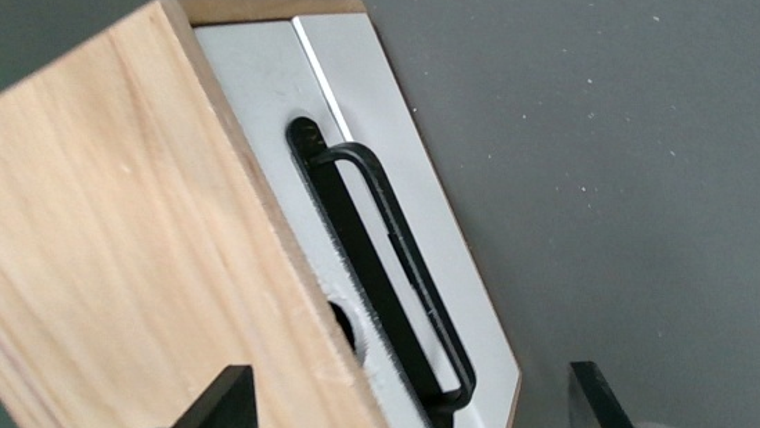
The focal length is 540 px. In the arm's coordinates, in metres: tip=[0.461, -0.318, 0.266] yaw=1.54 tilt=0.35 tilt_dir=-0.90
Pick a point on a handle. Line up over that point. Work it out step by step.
Handle: pixel (319, 158)
Going straight down, the gripper lands at: (529, 169)
Error right in the image ≈ -0.087 m
Error up in the image ≈ 0.043 m
Image right, in the arm's axes = (cos(yaw), sin(yaw)) = (cos(1.54), sin(1.54)) = (0.031, 1.000)
Image up, in the arm's axes = (-sin(yaw), cos(yaw)) = (-1.000, 0.031)
Move = error right × image right + error up × image up = -0.087 × (0.031, 1.000) + 0.043 × (-1.000, 0.031) = (-0.046, -0.086) m
New position = tip + move = (0.461, -0.318) + (-0.046, -0.086) = (0.415, -0.404) m
Length of the move = √((-0.046)² + (-0.086)²) = 0.098 m
Lined up to begin with (within 0.02 m)? 0.098 ≥ 0.02, so no
